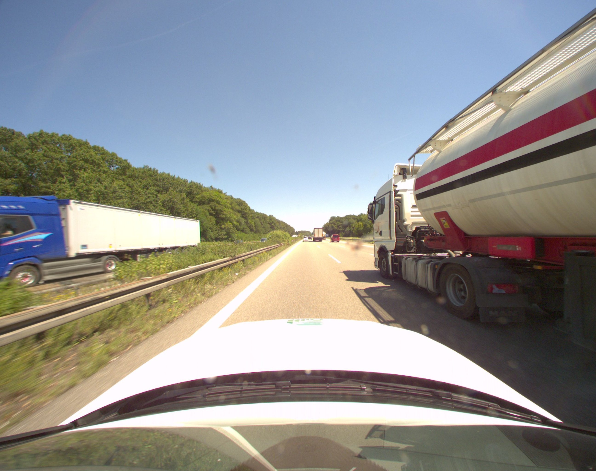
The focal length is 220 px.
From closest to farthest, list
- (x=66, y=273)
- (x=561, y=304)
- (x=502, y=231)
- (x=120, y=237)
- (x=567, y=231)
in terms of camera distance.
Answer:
(x=561, y=304) → (x=567, y=231) → (x=502, y=231) → (x=66, y=273) → (x=120, y=237)

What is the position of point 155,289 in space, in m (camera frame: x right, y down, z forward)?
(-3.09, 1.15, 4.69)

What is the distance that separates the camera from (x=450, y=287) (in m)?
4.43

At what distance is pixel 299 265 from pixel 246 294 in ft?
18.9

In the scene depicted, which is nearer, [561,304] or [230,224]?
[561,304]

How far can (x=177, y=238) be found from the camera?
20.3 meters

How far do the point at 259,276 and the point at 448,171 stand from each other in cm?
674

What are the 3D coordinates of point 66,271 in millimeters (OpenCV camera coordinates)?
(-11474, 1776, 10851)

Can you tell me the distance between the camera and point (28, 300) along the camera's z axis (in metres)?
3.00

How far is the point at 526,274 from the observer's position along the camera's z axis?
2.79 metres

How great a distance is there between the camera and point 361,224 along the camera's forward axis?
3011 inches

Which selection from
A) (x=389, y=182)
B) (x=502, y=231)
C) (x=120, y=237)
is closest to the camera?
(x=502, y=231)

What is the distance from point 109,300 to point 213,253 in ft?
18.3

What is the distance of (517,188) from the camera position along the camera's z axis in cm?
298

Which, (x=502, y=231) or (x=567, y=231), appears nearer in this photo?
(x=567, y=231)

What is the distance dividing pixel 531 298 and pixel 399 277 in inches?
154

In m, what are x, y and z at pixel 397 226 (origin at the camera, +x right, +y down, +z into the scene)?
(2.89, -0.24, 6.73)

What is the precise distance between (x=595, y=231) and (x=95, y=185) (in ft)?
154

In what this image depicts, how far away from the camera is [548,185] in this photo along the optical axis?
2616 mm

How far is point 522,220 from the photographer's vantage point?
3.17 m

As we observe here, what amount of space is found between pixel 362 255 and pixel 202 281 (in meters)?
12.4

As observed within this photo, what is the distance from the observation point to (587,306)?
2.50 meters

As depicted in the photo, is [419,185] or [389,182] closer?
[419,185]
